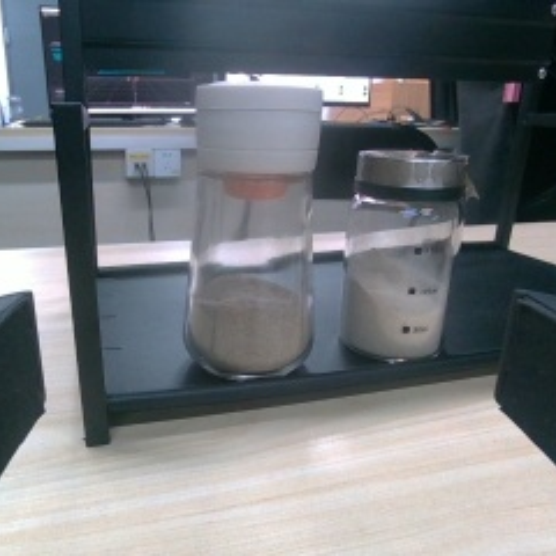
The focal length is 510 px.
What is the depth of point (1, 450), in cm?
8.2
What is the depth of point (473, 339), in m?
0.347
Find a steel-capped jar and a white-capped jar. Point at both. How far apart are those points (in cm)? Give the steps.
Steel-capped jar: pixel (404, 253), depth ≈ 29.6 cm
White-capped jar: pixel (253, 232), depth ≈ 25.6 cm
Offset across the image ≈ 9.2 cm
Depth offset = 29.6 − 25.6 = 4.0 cm
Total distance = √(offset across the image² + depth offset²) = √(9.2² + 4.0²) = 10.0 cm
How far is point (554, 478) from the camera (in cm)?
23.1
